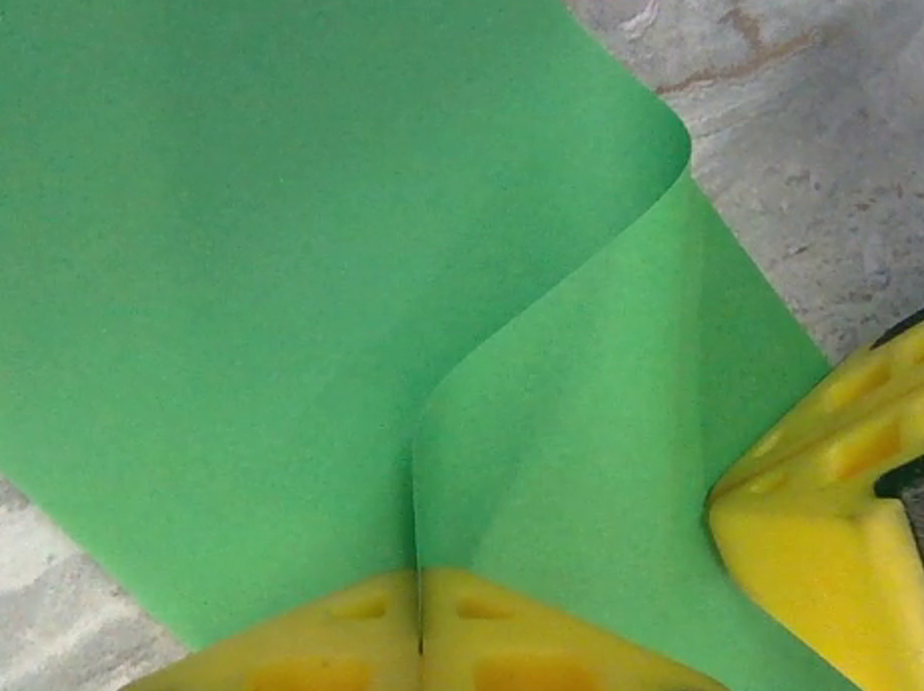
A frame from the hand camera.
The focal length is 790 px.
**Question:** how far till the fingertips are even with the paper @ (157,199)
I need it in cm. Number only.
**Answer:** 2.3

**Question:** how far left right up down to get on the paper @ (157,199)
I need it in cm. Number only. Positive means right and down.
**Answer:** [-3.2, -4.4]

